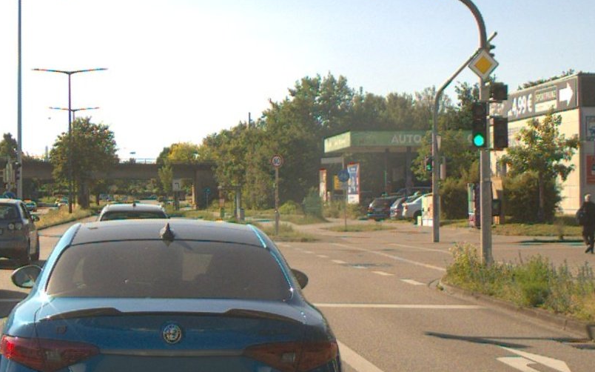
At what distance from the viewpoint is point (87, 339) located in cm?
524

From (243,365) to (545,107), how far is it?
5518 centimetres

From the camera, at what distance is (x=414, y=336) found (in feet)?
48.1

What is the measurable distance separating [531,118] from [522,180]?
2.91 metres

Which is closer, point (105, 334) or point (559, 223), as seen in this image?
point (105, 334)

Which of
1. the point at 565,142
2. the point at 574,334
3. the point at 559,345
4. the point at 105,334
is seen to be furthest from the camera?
the point at 565,142

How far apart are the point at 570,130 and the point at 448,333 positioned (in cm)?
4252

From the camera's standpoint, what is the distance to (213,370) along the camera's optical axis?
5.31 metres

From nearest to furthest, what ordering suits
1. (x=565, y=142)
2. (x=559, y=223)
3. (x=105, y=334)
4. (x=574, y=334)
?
(x=105, y=334) < (x=574, y=334) < (x=559, y=223) < (x=565, y=142)

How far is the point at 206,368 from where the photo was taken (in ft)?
17.6

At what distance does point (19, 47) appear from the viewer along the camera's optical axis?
5799 centimetres

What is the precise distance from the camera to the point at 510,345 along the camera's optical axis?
13858mm

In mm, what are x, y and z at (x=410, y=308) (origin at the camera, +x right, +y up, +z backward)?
(1684, -1756, -18269)

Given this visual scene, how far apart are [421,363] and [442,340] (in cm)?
228

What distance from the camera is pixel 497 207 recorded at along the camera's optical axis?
179 ft

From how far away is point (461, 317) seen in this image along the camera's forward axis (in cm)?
1717

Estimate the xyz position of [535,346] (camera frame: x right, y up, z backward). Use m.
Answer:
(2.68, -1.74, -13.90)

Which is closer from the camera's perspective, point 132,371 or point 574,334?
point 132,371

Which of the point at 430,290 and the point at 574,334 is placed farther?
the point at 430,290

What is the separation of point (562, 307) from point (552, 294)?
602 mm

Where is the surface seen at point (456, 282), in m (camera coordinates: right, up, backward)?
(2.89, -1.68, -22.32)

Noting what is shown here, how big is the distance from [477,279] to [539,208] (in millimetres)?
32946

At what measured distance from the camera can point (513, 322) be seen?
54.4ft
